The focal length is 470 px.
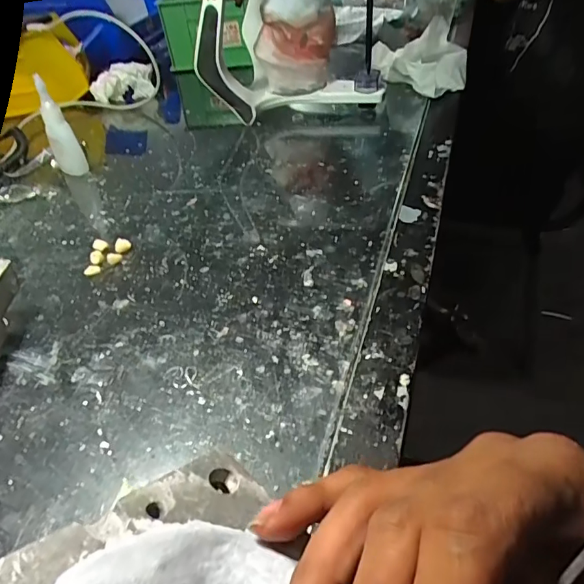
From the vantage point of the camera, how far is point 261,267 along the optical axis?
0.33 meters

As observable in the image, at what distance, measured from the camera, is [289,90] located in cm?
50.6

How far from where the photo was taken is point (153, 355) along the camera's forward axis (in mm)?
281

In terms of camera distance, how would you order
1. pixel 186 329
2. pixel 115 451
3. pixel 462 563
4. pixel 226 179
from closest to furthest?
1. pixel 462 563
2. pixel 115 451
3. pixel 186 329
4. pixel 226 179

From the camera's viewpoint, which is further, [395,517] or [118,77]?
[118,77]

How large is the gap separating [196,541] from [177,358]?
140 mm

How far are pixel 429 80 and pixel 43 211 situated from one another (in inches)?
16.94

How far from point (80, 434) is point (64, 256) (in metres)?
0.17

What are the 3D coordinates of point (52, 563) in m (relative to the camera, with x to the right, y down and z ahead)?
(-0.064, 0.072, 0.127)

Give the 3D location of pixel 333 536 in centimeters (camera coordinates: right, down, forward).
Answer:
(1.2, 7.2, 14.0)

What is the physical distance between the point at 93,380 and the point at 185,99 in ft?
1.86

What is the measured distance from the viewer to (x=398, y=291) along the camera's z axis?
0.31m

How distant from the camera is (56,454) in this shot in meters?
0.24

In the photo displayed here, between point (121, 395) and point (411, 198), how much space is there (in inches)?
10.42

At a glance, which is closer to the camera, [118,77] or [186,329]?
[186,329]

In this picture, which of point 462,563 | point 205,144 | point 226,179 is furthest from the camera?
point 205,144

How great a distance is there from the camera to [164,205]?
406 mm

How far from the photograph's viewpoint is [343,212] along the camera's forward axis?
37.6 centimetres

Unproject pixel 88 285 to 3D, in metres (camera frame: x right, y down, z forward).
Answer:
(-0.142, -0.004, 0.332)

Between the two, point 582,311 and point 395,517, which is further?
point 582,311

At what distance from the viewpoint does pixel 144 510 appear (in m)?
0.15

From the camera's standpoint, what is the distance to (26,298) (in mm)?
327

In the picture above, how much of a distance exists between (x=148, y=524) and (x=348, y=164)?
0.35 meters
